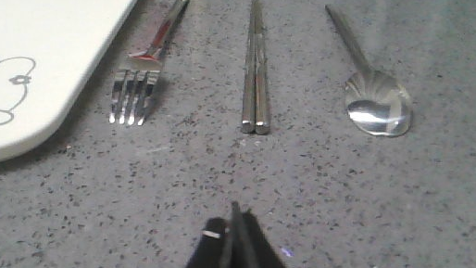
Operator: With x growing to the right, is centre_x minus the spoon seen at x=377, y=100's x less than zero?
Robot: Yes.
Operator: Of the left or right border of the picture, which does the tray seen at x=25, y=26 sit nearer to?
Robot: Left.
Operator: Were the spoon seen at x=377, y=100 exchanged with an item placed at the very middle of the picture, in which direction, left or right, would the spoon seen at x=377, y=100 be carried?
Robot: Left.
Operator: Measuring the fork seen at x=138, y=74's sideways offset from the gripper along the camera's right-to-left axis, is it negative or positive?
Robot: Positive.
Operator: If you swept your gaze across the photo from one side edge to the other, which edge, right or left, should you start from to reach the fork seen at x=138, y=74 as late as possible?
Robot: Right.
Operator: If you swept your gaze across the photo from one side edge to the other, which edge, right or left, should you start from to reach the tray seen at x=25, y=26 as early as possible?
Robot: Left.
